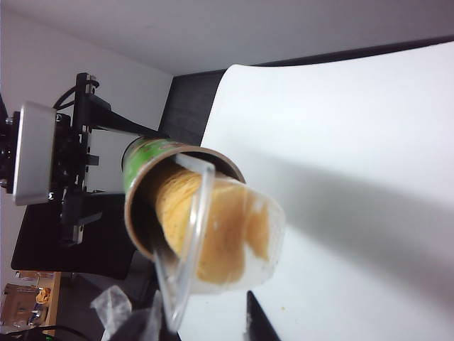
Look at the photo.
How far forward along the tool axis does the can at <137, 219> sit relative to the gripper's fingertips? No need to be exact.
0.08 m
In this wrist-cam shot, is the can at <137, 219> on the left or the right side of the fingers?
Left
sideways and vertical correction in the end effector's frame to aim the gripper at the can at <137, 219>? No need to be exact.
Left 0.05 m; down 0.04 m
